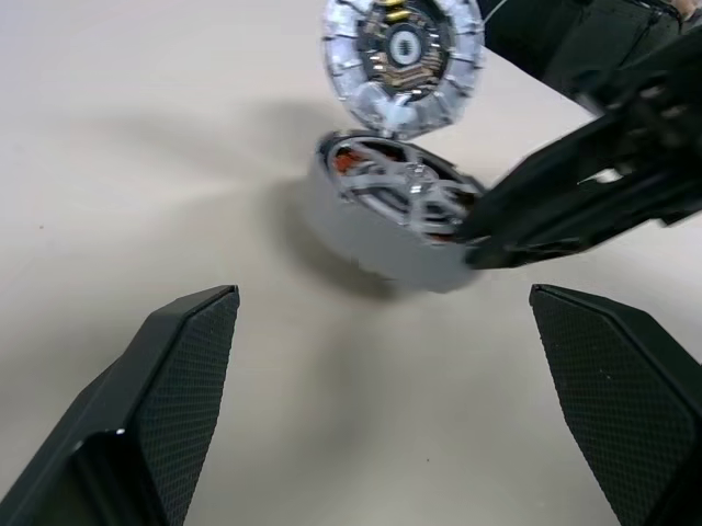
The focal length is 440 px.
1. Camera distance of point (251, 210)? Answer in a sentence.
Point (251, 210) has a depth from the camera of 20.9 cm.
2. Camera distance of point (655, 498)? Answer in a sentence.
Point (655, 498) has a depth from the camera of 6.2 cm.
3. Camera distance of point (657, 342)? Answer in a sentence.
Point (657, 342) has a depth from the camera of 6.8 cm.
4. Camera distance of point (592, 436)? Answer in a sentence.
Point (592, 436) has a depth from the camera of 7.7 cm.
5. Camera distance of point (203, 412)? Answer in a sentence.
Point (203, 412) has a depth from the camera of 7.9 cm.
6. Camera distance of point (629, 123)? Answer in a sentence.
Point (629, 123) has a depth from the camera of 14.1 cm.
